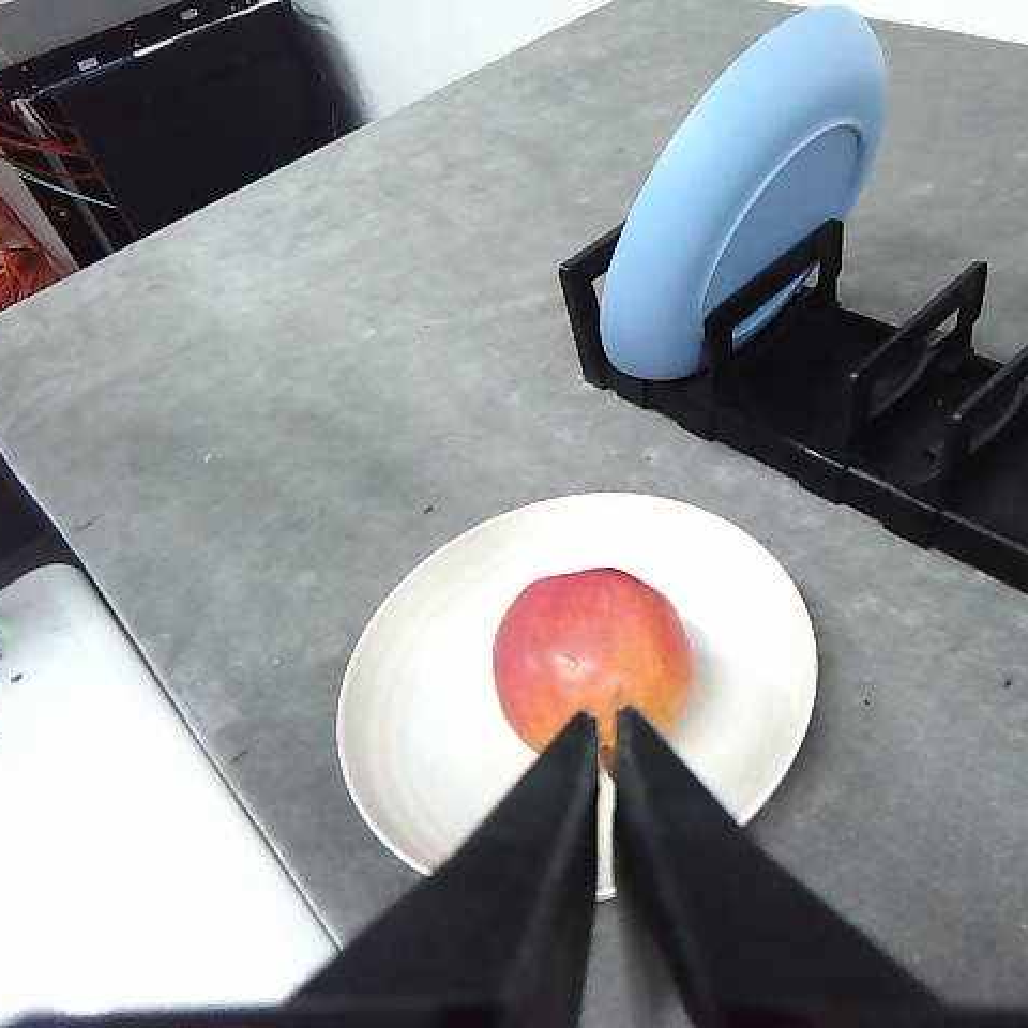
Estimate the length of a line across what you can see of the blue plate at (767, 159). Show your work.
Actual size: about 17.9 cm
Opposite edges: (602, 334), (878, 47)
Apparent size = sqrt((878 - 602)^2 + (334 - 47)^2) = 398 px
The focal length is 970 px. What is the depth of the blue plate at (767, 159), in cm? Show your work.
Depth = focal length * actual size / apparent size = 970 * 17.9 / 398 = 43.6 cm
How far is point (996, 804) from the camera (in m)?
0.358
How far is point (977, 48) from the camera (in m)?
0.794
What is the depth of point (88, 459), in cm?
61.3
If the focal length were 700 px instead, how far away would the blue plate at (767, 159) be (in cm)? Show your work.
Depth = focal length * actual size / apparent size = 700 * 17.9 / 398 = 31.5 cm
